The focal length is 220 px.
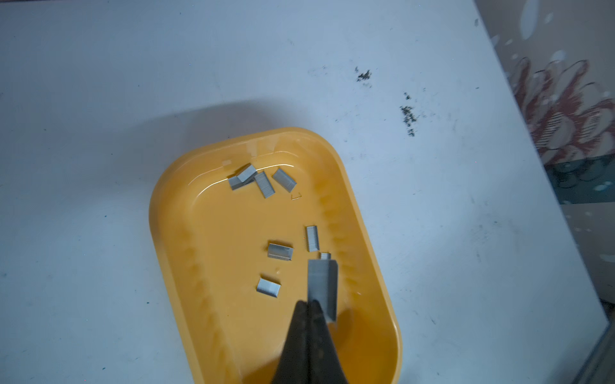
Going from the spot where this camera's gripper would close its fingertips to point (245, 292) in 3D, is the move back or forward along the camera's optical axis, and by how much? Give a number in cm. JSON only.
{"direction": "forward", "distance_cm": 12.8}

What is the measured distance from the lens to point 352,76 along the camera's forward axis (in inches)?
12.32

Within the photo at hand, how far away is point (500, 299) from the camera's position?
1.111 feet

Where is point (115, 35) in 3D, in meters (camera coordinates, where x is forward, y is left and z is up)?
(0.224, 0.198, 0.147)

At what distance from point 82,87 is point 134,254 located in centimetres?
15.9

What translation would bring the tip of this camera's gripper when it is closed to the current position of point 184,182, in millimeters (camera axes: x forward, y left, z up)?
(91, 104, 55)

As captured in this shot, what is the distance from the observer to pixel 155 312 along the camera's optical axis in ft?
0.654

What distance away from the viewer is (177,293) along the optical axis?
15.2cm

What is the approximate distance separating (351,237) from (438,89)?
1.007 ft

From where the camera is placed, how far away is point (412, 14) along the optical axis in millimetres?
375

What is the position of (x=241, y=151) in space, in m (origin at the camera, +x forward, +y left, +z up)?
(0.195, 0.058, 0.030)

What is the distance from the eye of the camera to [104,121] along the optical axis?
8.25 inches

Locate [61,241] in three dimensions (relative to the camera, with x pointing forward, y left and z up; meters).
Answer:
(0.186, 0.211, -0.044)

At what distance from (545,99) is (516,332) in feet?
1.380

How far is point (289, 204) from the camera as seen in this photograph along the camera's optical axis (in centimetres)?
25.0

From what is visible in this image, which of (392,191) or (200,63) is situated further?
(392,191)

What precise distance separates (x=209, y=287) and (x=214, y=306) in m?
0.018

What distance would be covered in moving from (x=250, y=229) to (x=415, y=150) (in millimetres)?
265

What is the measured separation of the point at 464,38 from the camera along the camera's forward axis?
41.1 cm

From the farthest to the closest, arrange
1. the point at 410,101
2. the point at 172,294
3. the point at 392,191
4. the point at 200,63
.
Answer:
the point at 410,101 → the point at 392,191 → the point at 200,63 → the point at 172,294

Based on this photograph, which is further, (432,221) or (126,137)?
(432,221)

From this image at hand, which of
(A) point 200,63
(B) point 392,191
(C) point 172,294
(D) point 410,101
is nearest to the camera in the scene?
(C) point 172,294

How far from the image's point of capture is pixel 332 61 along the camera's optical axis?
30.6 centimetres

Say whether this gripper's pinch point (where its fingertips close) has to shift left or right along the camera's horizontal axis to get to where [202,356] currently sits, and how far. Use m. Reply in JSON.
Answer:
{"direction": "left", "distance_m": 0.076}

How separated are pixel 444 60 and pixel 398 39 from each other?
9.9cm

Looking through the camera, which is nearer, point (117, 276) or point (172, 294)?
point (172, 294)

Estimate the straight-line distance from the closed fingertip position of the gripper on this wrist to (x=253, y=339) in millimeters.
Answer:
163
